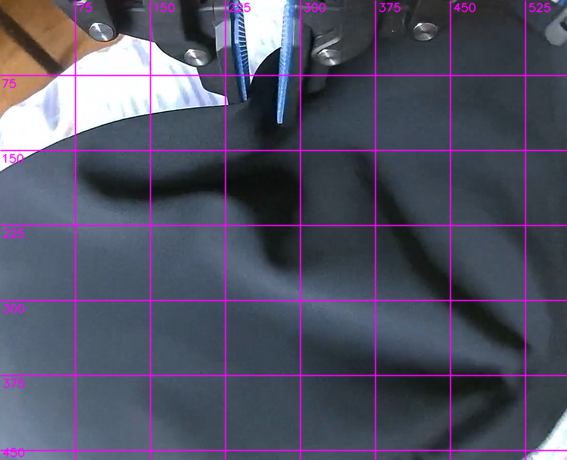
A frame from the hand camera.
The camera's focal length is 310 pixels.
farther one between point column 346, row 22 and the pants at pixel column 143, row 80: the pants at pixel column 143, row 80
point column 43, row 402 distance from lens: 11.8 cm
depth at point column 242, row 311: 13.0 cm
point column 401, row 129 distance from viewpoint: 14.1 cm
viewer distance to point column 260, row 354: 12.8 cm
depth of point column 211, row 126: 11.8 cm
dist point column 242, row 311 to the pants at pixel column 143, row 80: 12.3 cm
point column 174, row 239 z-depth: 12.6 cm
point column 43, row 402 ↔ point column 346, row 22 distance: 21.8 cm
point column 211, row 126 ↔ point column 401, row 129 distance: 9.0 cm
